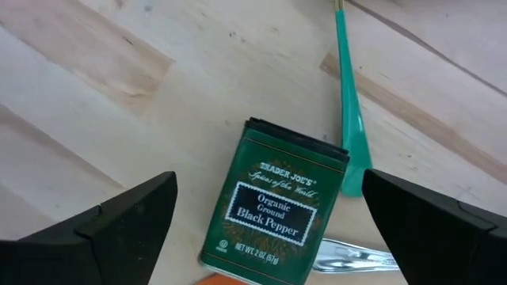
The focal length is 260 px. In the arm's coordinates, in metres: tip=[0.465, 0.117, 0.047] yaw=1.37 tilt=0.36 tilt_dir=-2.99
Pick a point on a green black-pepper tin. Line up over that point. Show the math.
Green black-pepper tin: at (272, 201)
Spot straight below the gripper: (278, 176)
Gap right in the picture ≈ -0.003 m
Gap up in the picture ≈ -0.013 m
Picture right, in the arm's axes = (cos(yaw), sin(yaw)) = (cos(1.37), sin(1.37)) = (0.199, 0.980)
Picture up, in the arm's axes = (-sin(yaw), cos(yaw)) = (-0.980, 0.199)
Move = gap right · picture right + gap up · picture up = -0.003 · (0.199, 0.980) + (-0.013) · (-0.980, 0.199) = (0.012, -0.006) m
Goal = tip + move = (0.465, 0.117) + (0.012, -0.006) = (0.477, 0.111) m
Length of the move = √(0.012² + (-0.006)²) = 0.013 m
Lined up to begin with (within 0.02 m)? 0.013 < 0.02, so yes
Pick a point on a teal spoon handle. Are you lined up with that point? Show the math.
Teal spoon handle: at (348, 119)
Spot straight below the gripper: (278, 176)
Gap right in the picture ≈ 0.041 m
Gap up in the picture ≈ 0.031 m
Picture right, in the arm's axes = (cos(yaw), sin(yaw)) = (cos(1.37), sin(1.37)) = (0.199, 0.980)
Picture up, in the arm's axes = (-sin(yaw), cos(yaw)) = (-0.980, 0.199)
Move = gap right · picture right + gap up · picture up = 0.041 · (0.199, 0.980) + 0.031 · (-0.980, 0.199) = (-0.022, 0.046) m
Goal = tip + move = (0.465, 0.117) + (-0.022, 0.046) = (0.443, 0.163) m
Length of the move = √((-0.022)² + 0.046²) = 0.051 m
Lined up (within 0.02 m)? 0.051 ≥ 0.02, so no
